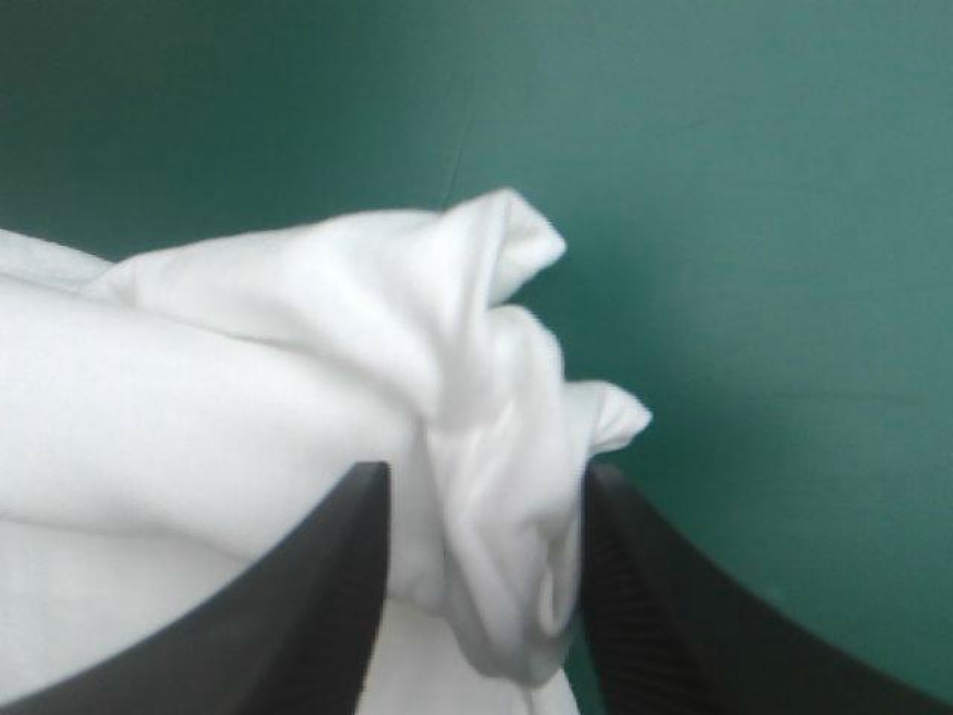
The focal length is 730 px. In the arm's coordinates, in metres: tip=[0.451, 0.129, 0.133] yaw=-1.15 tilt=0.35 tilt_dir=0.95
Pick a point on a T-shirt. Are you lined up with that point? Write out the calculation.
T-shirt: at (483, 477)
Spot straight below the gripper: (482, 516)
Offset right in the image ≈ 0.001 m
Offset up in the image ≈ 0.007 m
Image right, in the arm's axes = (cos(yaw), sin(yaw)) = (cos(-1.15), sin(-1.15)) = (0.408, -0.913)
Image up, in the arm's axes = (-sin(yaw), cos(yaw)) = (0.913, 0.408)
Move = offset right * image right + offset up * image up = 0.001 * (0.408, -0.913) + 0.007 * (0.913, 0.408) = (0.007, 0.002) m
Goal = tip + move = (0.451, 0.129) + (0.007, 0.002) = (0.458, 0.131) m
Distance to move = sqrt(0.007^2 + 0.002^2) = 0.007 m
Lined up (within 0.02 m)? 0.007 < 0.02, so yes
